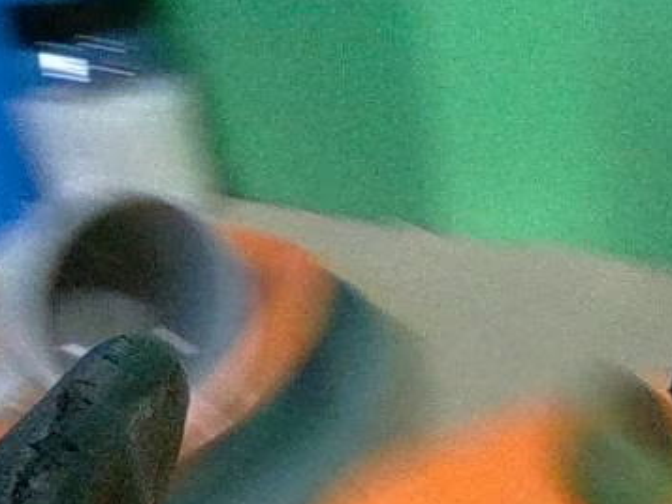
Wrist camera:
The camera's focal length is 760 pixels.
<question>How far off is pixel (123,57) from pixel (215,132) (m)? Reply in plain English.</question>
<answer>The real-world distance between pixel (215,132) and pixel (123,57) is approximately 0.083 m.</answer>
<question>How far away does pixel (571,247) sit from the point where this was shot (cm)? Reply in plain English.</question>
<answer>Pixel (571,247) sits 40.9 cm from the camera.</answer>
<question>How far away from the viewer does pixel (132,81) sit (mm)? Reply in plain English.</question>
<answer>Pixel (132,81) lies at roughly 493 mm from the camera.</answer>
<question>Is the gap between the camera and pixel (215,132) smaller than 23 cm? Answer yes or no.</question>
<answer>no</answer>
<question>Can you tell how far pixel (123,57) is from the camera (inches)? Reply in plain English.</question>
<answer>From the lens, pixel (123,57) is about 19.2 in away.</answer>
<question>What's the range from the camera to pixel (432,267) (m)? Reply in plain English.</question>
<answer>Relative to the camera, pixel (432,267) sits at a depth of 0.429 m.</answer>
